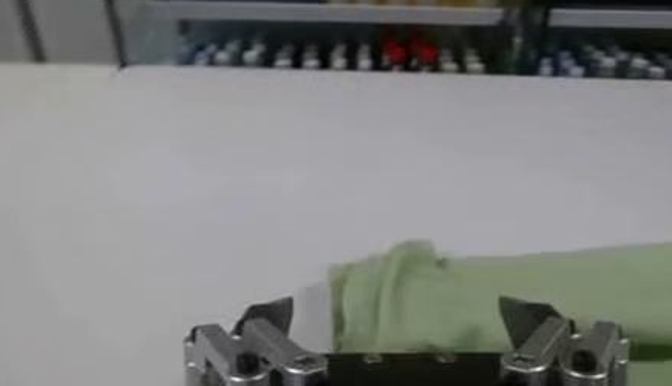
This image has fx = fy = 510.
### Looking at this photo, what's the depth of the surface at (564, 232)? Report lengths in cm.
Looks like 34.8 cm.

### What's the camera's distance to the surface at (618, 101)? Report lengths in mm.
It's roughly 536 mm from the lens.

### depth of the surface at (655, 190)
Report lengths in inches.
15.4 in or so.

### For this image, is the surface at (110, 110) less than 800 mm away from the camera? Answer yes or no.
yes

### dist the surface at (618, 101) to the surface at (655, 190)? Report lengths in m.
About 0.184 m, straight-line.

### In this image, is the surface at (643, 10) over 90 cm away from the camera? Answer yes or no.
yes

